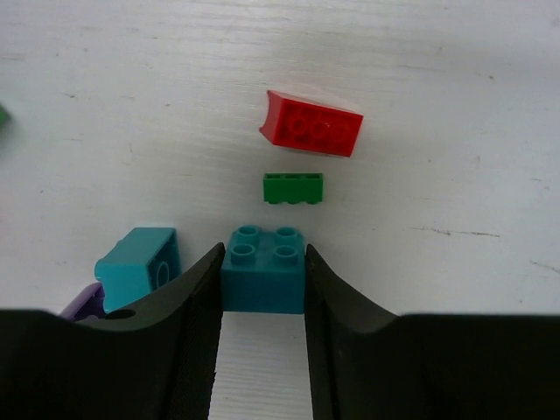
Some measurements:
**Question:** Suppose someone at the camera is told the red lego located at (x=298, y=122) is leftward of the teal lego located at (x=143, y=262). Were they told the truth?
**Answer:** no

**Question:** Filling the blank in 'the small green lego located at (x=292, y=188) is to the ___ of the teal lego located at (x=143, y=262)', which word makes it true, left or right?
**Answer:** right

